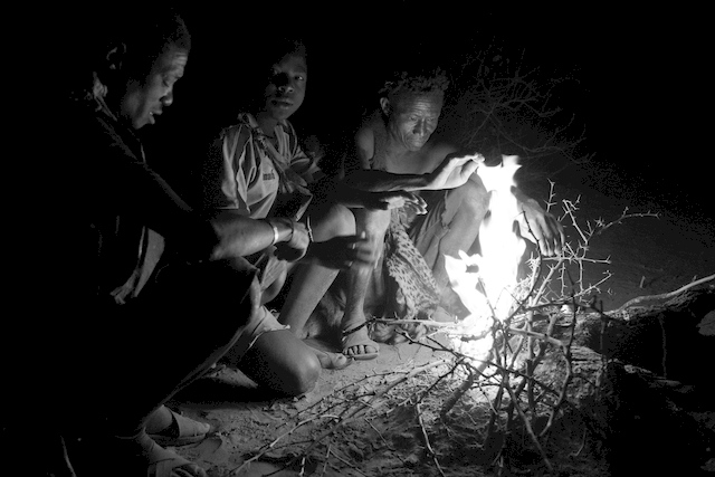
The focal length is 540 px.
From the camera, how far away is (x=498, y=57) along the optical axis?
5.62 meters

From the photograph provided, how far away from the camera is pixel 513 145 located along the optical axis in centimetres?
651

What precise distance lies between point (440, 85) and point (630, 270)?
263cm

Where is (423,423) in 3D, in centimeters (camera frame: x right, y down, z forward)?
(33, 93, 269)

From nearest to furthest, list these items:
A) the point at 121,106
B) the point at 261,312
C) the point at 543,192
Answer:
the point at 121,106 → the point at 261,312 → the point at 543,192

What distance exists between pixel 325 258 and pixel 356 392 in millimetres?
1046

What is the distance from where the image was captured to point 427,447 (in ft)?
7.95

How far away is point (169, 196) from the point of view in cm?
203

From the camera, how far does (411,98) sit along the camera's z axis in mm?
4031

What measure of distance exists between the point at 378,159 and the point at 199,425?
243 cm

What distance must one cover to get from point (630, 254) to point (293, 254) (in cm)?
398

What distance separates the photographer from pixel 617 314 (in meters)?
3.14

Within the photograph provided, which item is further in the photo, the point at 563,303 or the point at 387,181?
the point at 387,181

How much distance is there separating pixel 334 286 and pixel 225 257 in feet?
6.52

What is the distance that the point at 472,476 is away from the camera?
236cm

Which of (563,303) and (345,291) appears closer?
(563,303)

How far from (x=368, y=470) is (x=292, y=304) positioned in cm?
162

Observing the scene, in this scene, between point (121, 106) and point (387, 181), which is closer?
point (121, 106)

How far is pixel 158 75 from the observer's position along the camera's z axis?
2328 mm

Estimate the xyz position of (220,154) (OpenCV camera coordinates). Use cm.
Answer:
(-75, -46, 297)

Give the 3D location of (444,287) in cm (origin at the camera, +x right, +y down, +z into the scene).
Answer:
(75, 42, 465)

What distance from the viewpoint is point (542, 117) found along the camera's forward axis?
24.3 feet

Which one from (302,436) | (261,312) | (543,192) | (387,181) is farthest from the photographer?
(543,192)
